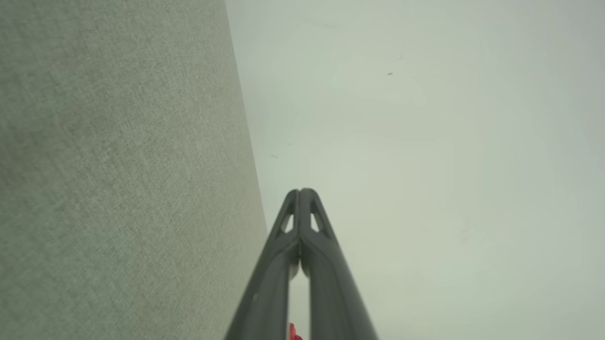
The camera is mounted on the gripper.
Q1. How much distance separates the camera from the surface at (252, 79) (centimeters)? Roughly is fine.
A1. 52 centimeters

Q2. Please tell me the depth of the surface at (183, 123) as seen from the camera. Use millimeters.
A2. 257 millimeters

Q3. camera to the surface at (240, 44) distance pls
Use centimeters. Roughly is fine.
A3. 49 centimeters

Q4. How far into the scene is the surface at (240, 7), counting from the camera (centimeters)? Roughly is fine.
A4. 46 centimeters

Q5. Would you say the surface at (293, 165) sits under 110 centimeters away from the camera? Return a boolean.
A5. true

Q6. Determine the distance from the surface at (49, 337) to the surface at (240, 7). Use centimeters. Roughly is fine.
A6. 50 centimeters

